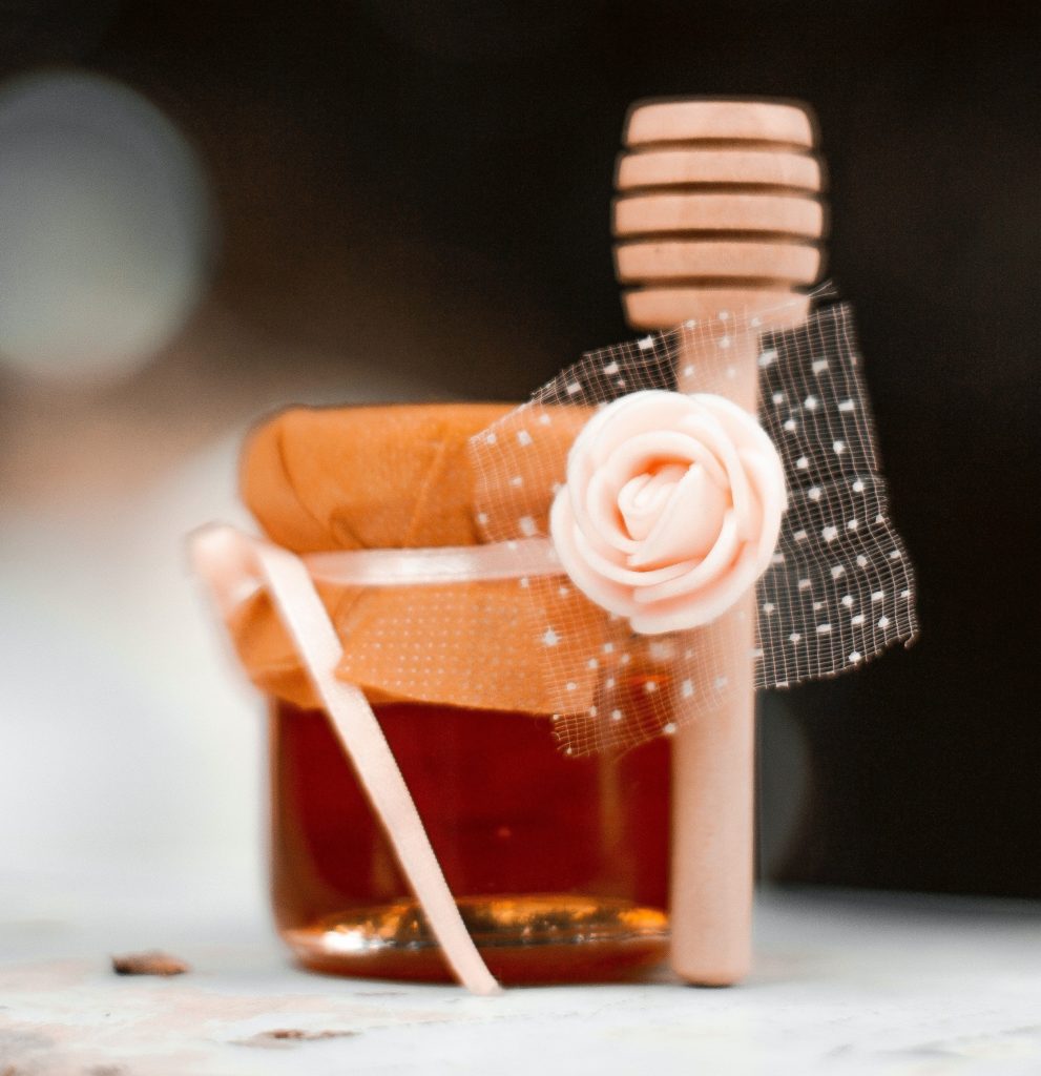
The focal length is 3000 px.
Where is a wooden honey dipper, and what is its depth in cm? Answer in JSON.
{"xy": [672, 273], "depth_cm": 34.2}
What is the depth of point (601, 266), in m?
0.448
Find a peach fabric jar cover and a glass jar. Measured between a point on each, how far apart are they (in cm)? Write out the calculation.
Peach fabric jar cover: at (392, 510), depth ≈ 34.1 cm
Glass jar: at (490, 846), depth ≈ 34.1 cm
Offset across the image ≈ 4.0 cm
Depth offset = 34.1 - 34.1 = 0.0 cm
Distance = √(offset across the image² + depth offset²) = √(4.0² + 0.0²) = 4.0 cm
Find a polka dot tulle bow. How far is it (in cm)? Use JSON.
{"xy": [696, 522], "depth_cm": 32.6}
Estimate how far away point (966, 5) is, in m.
0.414
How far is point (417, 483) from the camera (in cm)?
34.0
